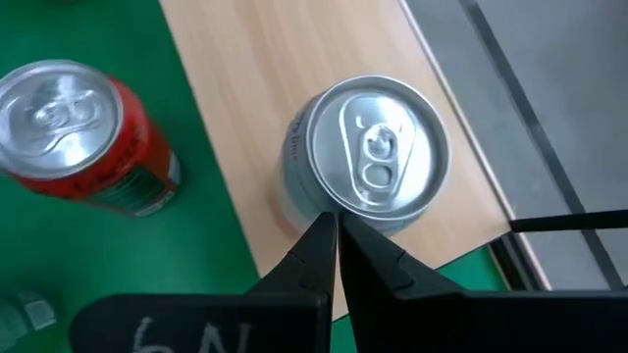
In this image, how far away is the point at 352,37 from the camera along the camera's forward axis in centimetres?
26.4

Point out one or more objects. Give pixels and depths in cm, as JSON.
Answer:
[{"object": "silver can", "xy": [378, 158], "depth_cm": 11.0}, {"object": "shelf", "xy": [246, 89], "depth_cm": 23.7}, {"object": "red can", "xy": [74, 128], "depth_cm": 13.8}]

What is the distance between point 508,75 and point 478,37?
21.4 cm

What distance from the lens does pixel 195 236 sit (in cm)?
25.0

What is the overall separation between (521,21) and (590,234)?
985mm

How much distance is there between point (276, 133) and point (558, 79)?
1.695m

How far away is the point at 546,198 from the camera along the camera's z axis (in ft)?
4.166

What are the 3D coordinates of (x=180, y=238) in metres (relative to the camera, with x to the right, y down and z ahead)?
(-0.104, 0.050, 0.248)

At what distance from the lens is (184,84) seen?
27.2 cm

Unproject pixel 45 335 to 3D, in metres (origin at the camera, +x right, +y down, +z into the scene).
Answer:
(-0.168, 0.102, 0.198)

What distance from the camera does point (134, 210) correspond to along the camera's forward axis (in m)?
0.208

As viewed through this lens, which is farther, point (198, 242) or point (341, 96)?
point (198, 242)

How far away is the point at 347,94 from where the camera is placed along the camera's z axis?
4.57 inches

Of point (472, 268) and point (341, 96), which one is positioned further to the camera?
point (472, 268)

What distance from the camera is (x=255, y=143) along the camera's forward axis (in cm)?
22.9

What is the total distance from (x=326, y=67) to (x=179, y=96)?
0.413 ft

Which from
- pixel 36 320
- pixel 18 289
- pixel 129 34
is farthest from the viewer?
pixel 129 34

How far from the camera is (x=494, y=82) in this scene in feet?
4.434
